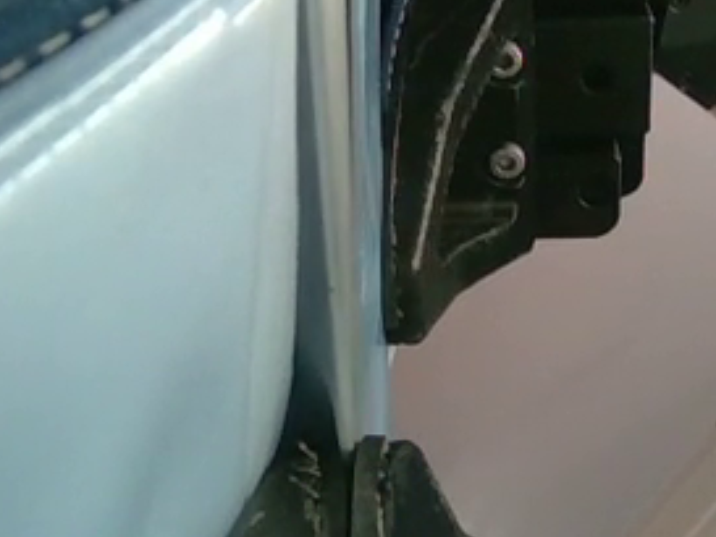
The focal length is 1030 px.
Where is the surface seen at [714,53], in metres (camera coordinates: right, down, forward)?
(0.108, -0.065, 0.306)

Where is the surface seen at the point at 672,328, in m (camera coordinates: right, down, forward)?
(0.246, 0.045, 0.819)

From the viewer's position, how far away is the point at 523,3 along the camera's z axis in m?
0.18

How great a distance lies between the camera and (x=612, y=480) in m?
0.87

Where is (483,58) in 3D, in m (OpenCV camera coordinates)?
(0.021, -0.035, 0.169)

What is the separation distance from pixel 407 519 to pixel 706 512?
448 millimetres

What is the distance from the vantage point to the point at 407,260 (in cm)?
15.0

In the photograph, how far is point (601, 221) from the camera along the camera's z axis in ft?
0.71

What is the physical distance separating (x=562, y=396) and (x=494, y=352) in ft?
0.22

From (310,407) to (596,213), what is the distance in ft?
0.42

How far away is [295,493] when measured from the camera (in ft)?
0.27

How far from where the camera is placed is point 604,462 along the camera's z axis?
86.4 centimetres

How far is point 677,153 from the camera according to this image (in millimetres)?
771

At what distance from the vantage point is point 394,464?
8.8cm

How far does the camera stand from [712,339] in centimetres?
81.8
